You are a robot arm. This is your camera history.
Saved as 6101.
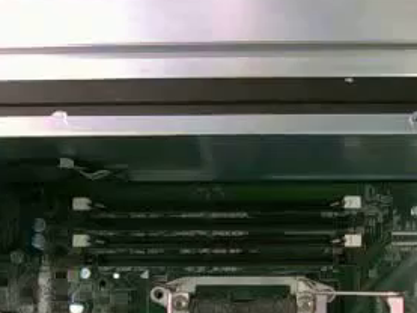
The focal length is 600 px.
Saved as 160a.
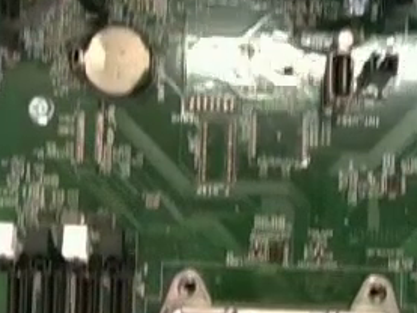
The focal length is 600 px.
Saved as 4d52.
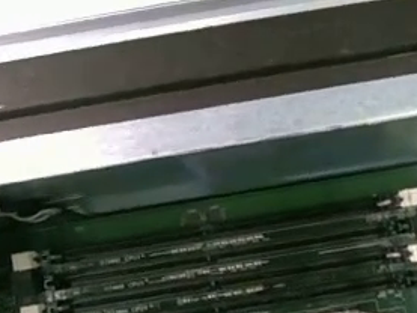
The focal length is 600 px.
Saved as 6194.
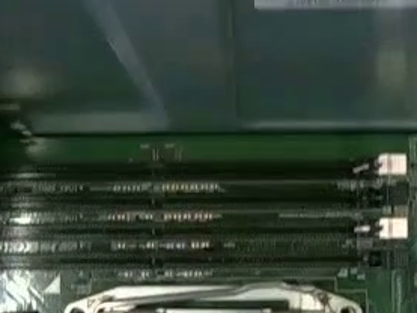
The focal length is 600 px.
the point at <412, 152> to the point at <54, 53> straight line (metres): 0.128
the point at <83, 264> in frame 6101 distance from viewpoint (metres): 0.334
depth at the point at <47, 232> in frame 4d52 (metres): 0.240
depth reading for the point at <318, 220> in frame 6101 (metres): 0.330
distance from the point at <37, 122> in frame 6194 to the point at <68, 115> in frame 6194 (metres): 0.017
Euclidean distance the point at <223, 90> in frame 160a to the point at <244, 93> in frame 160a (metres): 0.006
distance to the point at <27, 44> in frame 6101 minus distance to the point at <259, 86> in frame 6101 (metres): 0.186
